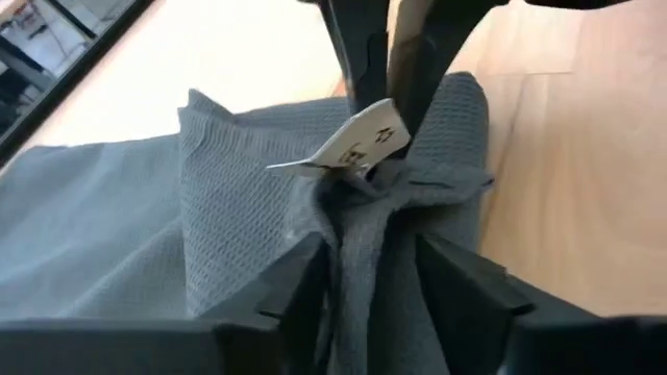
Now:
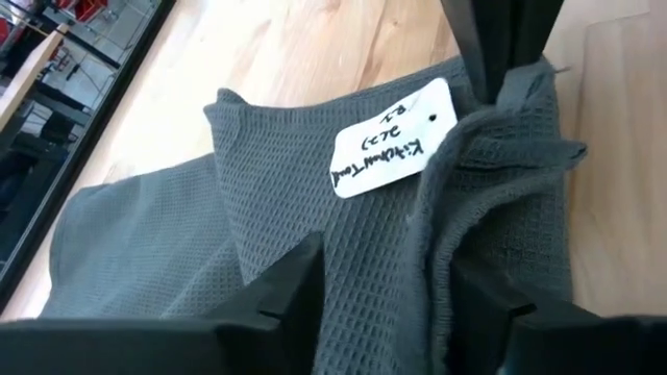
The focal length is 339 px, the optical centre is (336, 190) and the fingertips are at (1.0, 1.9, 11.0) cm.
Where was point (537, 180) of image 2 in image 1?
[454, 196]
